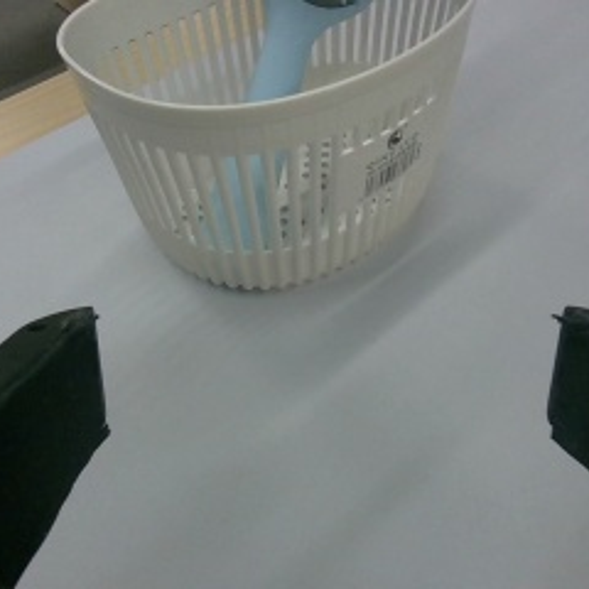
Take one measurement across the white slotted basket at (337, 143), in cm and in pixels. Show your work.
True span ≈ 13.4 cm
Opposite edges: (106, 144), (440, 144)
Span in the image = 440 − 106 = 334 px
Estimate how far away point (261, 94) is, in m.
0.214
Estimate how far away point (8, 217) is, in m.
0.286
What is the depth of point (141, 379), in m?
0.224
